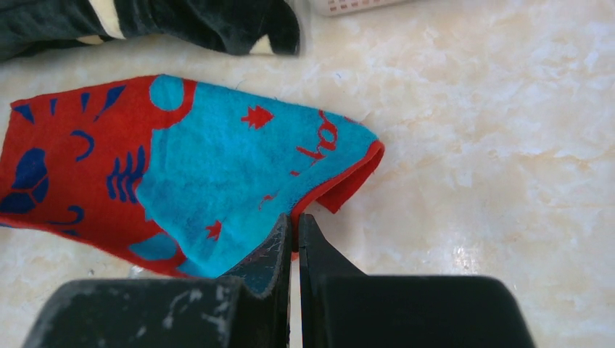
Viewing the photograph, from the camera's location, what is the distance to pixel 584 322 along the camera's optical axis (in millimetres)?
222

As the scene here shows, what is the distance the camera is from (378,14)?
1.031 ft

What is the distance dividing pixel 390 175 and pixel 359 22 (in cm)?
16.3

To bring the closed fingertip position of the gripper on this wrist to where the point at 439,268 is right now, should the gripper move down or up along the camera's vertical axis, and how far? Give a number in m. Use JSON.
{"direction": "down", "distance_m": 0.055}

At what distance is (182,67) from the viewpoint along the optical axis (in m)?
0.36

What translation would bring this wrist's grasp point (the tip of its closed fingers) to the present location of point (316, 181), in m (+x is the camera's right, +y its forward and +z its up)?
(0.011, 0.119, 0.016)

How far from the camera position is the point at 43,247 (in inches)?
14.18

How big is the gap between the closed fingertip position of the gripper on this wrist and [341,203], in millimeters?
132

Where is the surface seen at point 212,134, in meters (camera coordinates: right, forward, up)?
(-0.098, 0.321, 0.043)

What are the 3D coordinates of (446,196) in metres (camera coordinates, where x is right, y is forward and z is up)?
(0.117, 0.263, -0.017)

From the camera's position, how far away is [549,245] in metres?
0.24

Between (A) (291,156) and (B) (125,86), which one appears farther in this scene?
(B) (125,86)

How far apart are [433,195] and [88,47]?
1.523 ft

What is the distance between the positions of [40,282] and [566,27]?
58.6 centimetres

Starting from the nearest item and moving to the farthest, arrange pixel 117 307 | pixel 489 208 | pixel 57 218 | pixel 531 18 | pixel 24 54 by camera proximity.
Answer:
pixel 117 307, pixel 489 208, pixel 531 18, pixel 57 218, pixel 24 54

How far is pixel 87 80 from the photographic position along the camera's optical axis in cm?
40.0

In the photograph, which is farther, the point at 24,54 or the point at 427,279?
the point at 24,54

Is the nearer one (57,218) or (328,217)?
(328,217)

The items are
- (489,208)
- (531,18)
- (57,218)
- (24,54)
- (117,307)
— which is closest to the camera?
(117,307)

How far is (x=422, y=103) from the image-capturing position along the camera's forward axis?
28.5 centimetres

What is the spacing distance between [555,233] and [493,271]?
0.178 feet

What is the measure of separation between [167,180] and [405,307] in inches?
13.16

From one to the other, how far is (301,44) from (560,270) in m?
0.30

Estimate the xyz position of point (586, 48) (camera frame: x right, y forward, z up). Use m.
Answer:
(0.233, 0.260, 0.107)

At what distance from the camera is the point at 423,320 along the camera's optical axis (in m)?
0.03

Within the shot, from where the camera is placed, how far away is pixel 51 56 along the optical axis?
42.8 cm

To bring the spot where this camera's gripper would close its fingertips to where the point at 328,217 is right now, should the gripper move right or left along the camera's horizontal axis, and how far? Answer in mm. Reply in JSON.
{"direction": "right", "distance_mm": 22}
